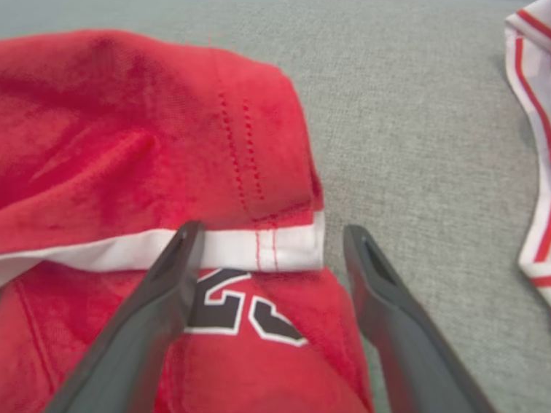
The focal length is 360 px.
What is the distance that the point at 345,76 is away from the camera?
7.60 inches

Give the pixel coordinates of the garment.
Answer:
(30, 137)

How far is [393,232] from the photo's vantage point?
0.432 feet

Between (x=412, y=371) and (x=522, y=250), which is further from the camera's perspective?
(x=522, y=250)

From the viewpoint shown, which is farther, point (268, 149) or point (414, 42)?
point (414, 42)

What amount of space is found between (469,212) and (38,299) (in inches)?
5.98

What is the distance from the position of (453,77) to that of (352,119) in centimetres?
6.3

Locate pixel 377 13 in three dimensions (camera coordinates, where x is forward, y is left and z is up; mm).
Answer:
(246, -70, 132)

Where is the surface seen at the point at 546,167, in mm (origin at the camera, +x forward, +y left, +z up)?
(139, -107, 15)

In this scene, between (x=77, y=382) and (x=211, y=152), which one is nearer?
(x=77, y=382)

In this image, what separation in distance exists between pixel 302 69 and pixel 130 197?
133mm

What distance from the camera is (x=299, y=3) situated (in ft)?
0.873

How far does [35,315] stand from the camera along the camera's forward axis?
0.361 ft

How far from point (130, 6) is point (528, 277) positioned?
1.084ft

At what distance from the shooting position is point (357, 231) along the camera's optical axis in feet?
0.336

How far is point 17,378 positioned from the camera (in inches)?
4.01

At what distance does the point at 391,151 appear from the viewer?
6.13 inches

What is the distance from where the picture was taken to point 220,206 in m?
0.102
